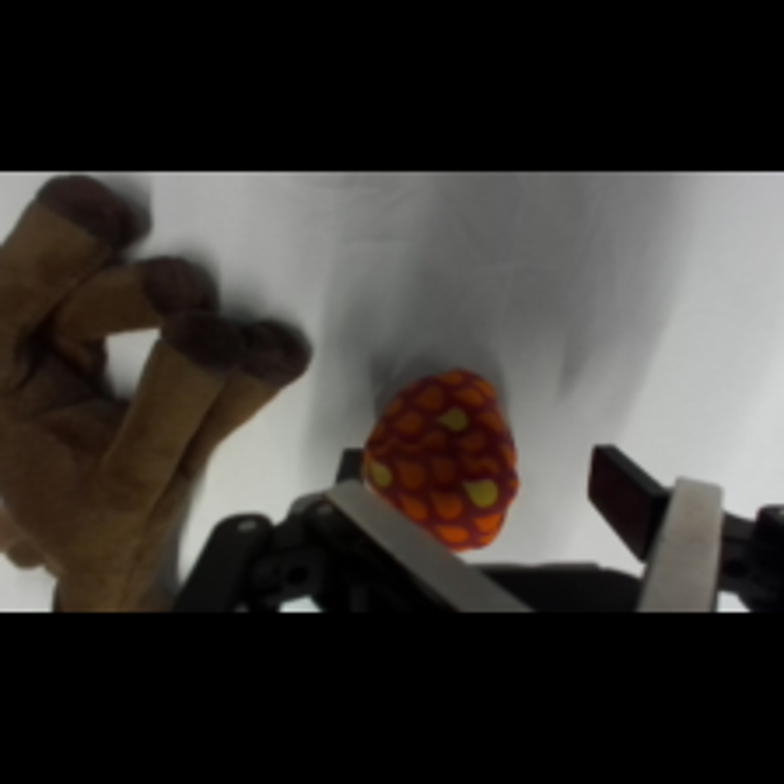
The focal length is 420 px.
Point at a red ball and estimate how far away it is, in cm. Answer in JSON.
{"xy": [442, 460], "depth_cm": 16.0}
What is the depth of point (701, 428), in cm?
21.1
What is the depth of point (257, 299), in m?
0.183
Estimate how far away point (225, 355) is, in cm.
15.5
